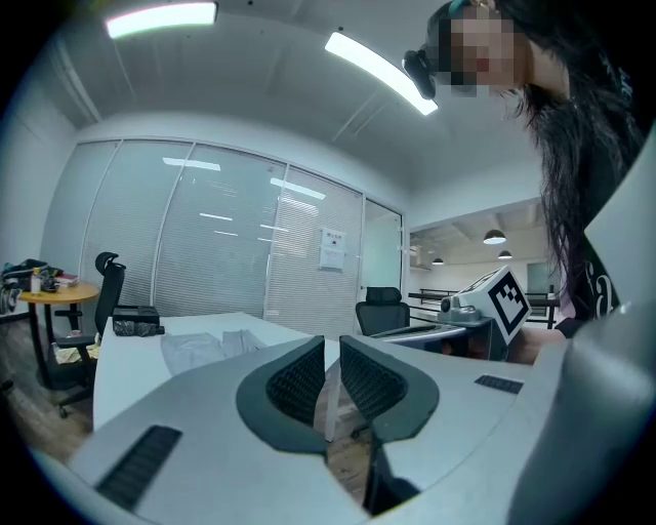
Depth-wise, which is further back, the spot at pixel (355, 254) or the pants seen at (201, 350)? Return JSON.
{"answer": "spot at pixel (355, 254)"}
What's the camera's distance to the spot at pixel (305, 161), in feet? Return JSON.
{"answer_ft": 5.6}
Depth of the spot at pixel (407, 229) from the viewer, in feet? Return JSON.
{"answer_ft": 8.4}
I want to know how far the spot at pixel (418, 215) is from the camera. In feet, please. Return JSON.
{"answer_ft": 8.0}
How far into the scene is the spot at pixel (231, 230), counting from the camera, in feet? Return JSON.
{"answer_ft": 4.3}
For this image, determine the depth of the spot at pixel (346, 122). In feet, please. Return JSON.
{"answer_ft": 5.2}
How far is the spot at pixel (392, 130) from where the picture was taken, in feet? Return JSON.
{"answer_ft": 6.8}
